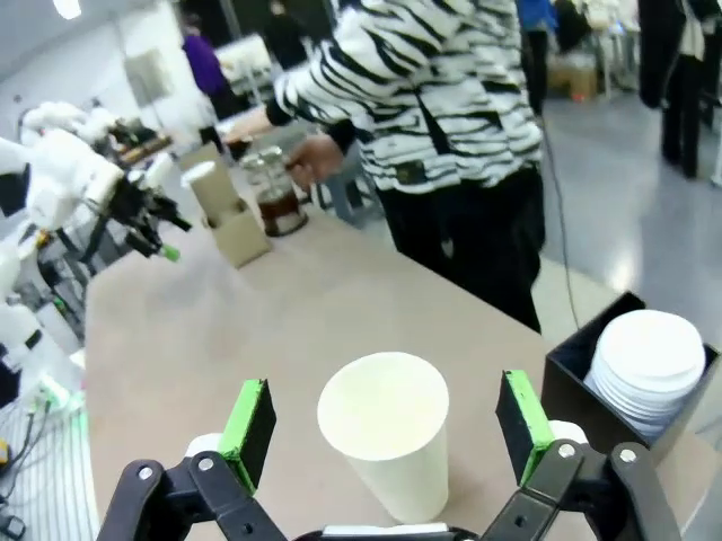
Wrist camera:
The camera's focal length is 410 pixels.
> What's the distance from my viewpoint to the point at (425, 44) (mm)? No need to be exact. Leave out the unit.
475
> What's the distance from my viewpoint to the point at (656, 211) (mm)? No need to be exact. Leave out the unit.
1972
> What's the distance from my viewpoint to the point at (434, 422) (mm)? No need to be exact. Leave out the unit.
246
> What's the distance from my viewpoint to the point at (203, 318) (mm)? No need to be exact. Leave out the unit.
678
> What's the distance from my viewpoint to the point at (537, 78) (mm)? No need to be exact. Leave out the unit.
2973
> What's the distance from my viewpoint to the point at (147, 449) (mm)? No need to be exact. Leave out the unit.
470
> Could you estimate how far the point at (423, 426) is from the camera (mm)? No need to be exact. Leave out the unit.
254
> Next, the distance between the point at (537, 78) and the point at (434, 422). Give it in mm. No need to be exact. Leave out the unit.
3577
